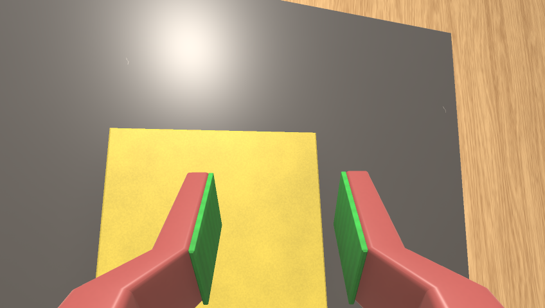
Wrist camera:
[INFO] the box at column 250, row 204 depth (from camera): 16 centimeters
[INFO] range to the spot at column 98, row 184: 21 centimeters
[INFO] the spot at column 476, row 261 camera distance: 93 centimeters
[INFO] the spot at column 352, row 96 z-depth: 25 centimeters
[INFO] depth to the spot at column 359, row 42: 27 centimeters
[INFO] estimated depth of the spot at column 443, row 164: 25 centimeters
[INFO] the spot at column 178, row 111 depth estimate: 23 centimeters
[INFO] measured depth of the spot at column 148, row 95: 22 centimeters
